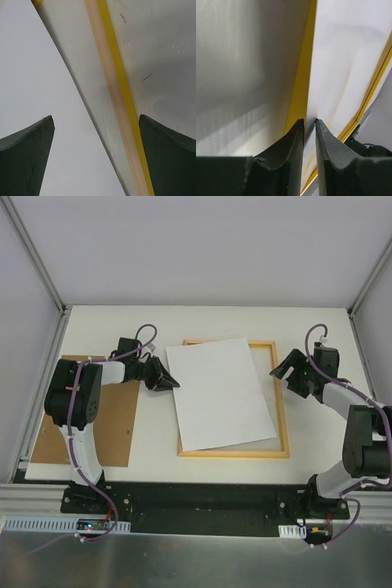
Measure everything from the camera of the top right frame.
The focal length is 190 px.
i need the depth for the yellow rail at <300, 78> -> 0.155 metres.
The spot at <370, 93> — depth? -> 0.450 metres.
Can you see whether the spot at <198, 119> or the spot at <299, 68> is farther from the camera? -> The spot at <299, 68>.
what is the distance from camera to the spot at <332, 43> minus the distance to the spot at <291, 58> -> 0.023 metres.
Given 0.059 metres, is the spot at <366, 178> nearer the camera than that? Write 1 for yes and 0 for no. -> 1
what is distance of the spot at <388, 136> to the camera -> 0.866 metres.
